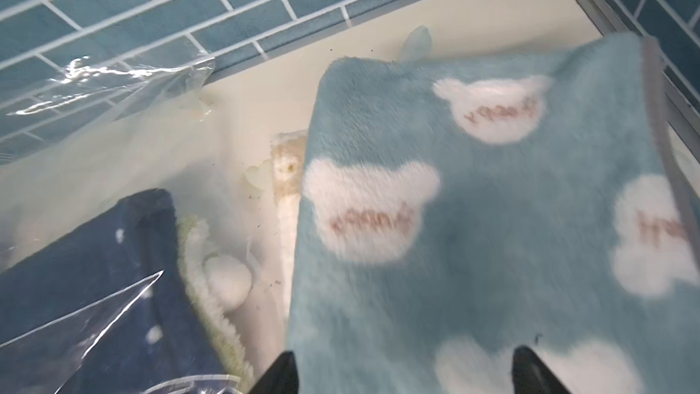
* **TCP approach distance the bear blanket at (x=483, y=224):** 9 cm
* **the bear blanket at (x=483, y=224) side relative to gripper (left/right):** right
